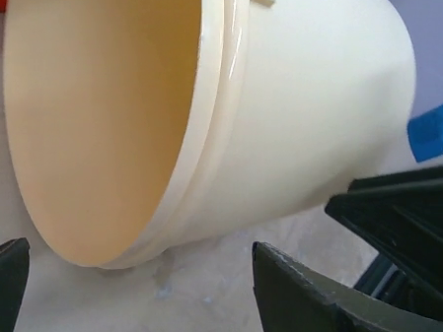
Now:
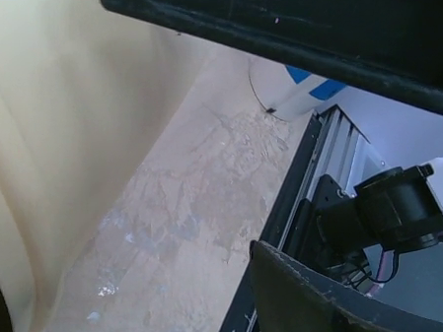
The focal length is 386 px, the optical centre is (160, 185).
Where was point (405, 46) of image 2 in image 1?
out of view
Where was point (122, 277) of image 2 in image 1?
[235, 278]
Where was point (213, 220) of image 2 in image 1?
[314, 259]
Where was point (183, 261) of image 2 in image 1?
hidden
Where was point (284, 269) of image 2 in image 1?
on the gripper
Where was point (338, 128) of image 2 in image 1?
out of view
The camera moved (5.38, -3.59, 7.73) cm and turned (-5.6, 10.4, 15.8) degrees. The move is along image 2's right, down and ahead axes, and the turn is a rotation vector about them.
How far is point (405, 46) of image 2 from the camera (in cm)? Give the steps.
Match in image 1: out of view, so can't triangulate
Depth by eye ≈ 6.9 cm
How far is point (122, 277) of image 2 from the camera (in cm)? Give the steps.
Match in image 1: (235, 278)
Lens distortion: small
Without the rotation = (235, 278) rotated by (5.6, -10.4, -15.8) degrees = (181, 224)
Disparity in x = 181 − 122 = 59 px
Pixels from centre = 181 − 160 = 21 px
Depth = (focal length × move right − pixels from centre × move ahead) ÷ disparity = (386 × 5.38 − 21 × 7.73) ÷ 59 = (2076.68 − 162.33) ÷ 59 = 1914.35 ÷ 59 = 32.4 cm
